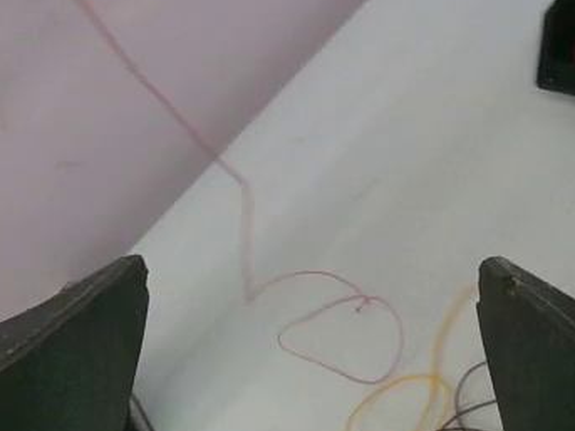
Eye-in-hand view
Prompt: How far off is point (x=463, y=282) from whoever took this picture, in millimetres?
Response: Maybe 552 mm.

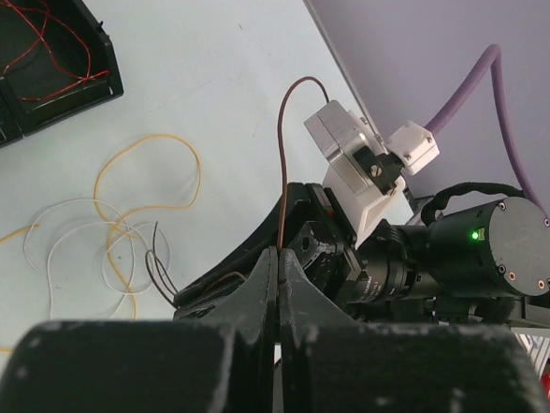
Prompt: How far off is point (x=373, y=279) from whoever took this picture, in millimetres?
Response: Maybe 239 mm.

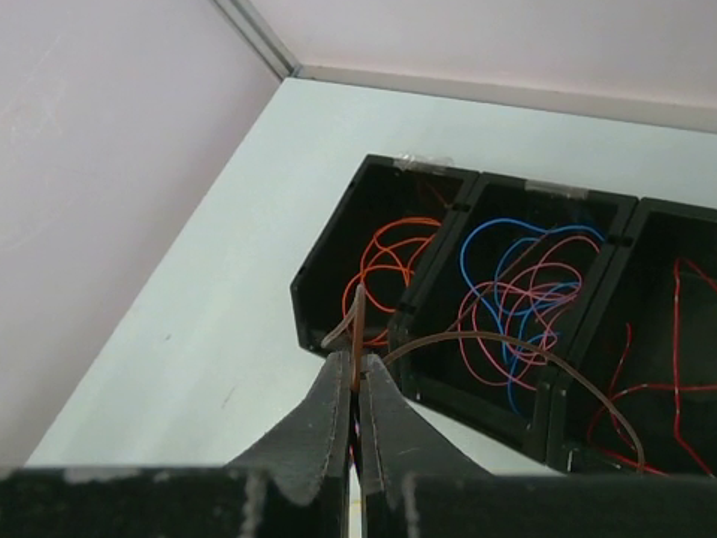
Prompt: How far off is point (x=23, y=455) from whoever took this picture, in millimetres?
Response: Maybe 754 mm.

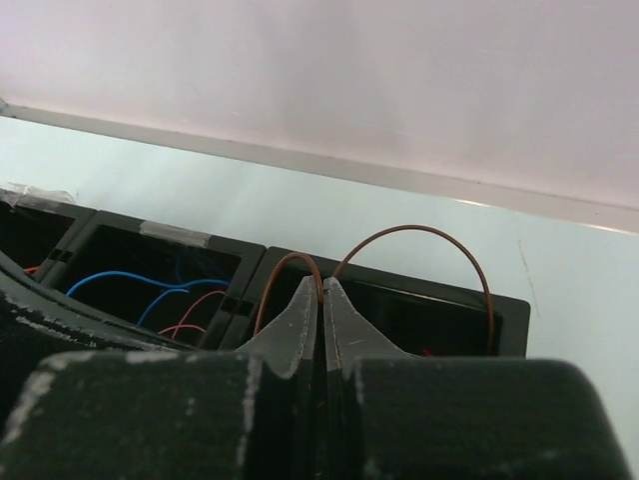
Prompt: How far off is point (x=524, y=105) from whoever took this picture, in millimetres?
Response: Maybe 241 mm.

